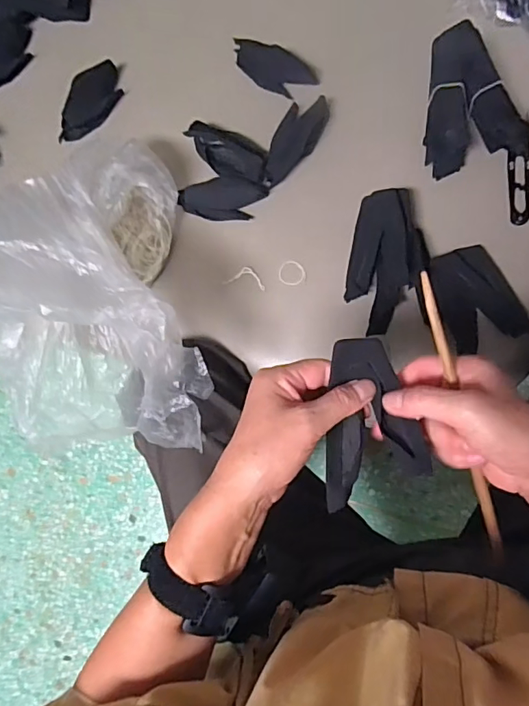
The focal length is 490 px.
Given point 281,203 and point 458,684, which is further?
point 281,203

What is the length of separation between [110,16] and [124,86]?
0.10 meters

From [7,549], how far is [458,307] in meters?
0.99

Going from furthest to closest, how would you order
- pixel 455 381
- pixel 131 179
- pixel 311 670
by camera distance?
pixel 131 179 > pixel 455 381 > pixel 311 670

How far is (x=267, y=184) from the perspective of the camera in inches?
22.94

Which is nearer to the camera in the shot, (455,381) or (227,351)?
(455,381)

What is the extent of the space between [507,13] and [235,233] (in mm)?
369

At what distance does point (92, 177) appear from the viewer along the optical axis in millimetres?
536

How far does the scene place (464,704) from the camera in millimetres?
225

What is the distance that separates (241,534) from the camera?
0.32m

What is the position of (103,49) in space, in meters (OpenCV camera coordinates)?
(-0.206, -0.389, 0.673)

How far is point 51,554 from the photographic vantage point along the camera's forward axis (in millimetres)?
985

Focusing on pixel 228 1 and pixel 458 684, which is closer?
pixel 458 684

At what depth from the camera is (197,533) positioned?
30.8cm

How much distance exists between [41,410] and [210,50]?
0.47 m

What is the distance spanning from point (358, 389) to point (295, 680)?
178 mm

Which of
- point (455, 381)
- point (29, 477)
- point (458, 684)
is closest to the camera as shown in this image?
point (458, 684)

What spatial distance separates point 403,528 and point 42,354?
0.67m

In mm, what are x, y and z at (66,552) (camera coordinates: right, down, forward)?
(-397, 402, 986)

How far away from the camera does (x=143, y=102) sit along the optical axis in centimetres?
63.7

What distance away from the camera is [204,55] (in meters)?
0.62

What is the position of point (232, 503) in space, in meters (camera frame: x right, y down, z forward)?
(-0.019, 0.094, 0.302)

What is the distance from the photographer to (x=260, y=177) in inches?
22.62
